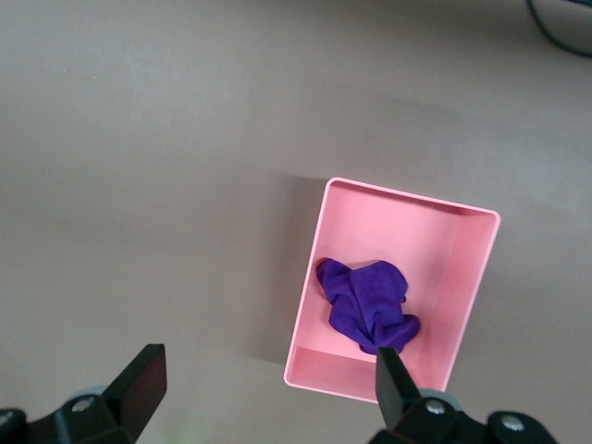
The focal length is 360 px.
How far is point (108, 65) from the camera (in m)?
0.557
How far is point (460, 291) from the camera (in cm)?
53.4
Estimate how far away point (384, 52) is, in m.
0.538
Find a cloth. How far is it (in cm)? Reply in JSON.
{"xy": [366, 295], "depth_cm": 56.7}
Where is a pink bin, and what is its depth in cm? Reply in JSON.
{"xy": [438, 240], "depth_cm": 59.0}
